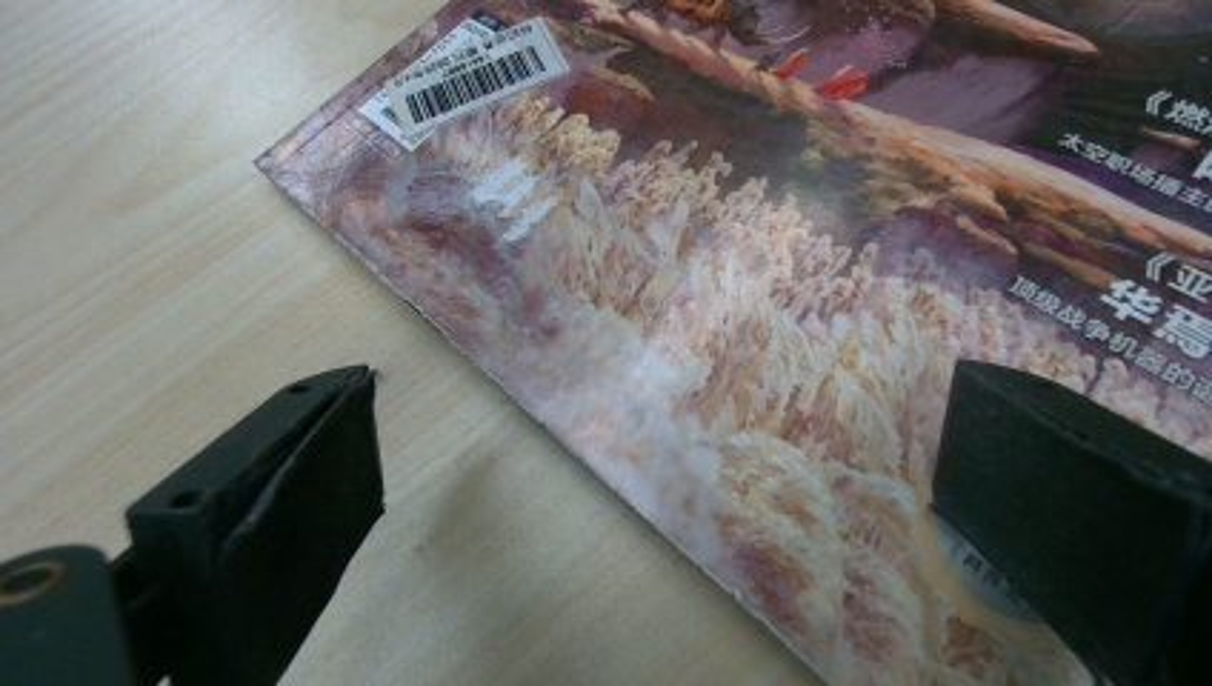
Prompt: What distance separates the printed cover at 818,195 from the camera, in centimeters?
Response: From the lens, the printed cover at 818,195 is about 11.2cm away.

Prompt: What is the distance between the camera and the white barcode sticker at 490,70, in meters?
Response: From the lens, the white barcode sticker at 490,70 is about 0.151m away.

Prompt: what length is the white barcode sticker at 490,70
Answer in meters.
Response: The estimate for the length of the white barcode sticker at 490,70 is 0.043m.

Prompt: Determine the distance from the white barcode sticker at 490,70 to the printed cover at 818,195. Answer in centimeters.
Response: A string stretched from the white barcode sticker at 490,70 to the printed cover at 818,195 would measure 8.7cm.

